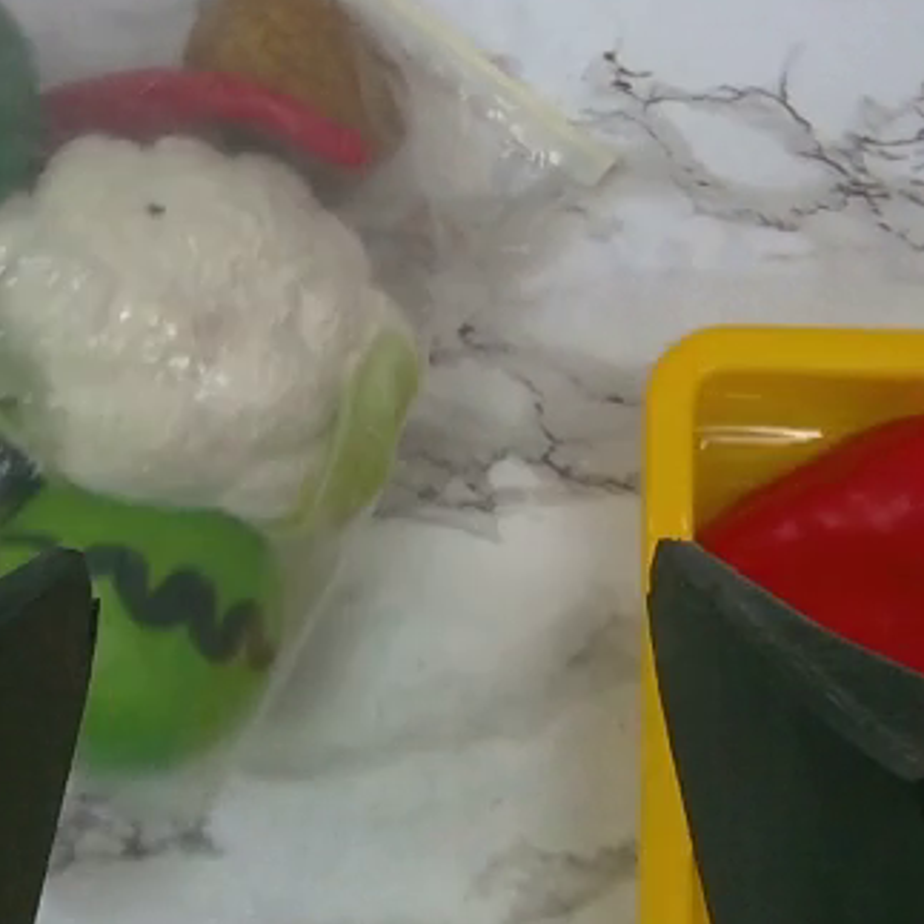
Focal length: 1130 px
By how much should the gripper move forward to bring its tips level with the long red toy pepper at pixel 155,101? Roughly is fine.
164 millimetres.
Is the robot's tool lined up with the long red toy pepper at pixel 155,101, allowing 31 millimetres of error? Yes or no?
No.
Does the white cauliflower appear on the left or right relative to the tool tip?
Left.
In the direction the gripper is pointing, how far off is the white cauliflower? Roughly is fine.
97 millimetres.
